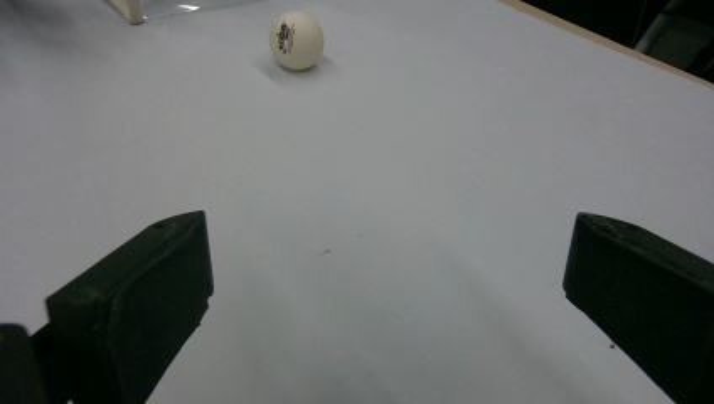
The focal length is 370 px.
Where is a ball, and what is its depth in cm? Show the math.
Location: (297, 41)
Edges: (270, 41), (324, 41)
Span in pixels = 324 - 270 = 54 px
Physical span ~ 3.8 cm
Distance from the camera = focal length * physical span / span in pixels = 370 * 3.8 / 54 = 26.0 cm
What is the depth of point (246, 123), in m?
0.229
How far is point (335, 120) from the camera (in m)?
0.243
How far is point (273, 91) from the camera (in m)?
0.255
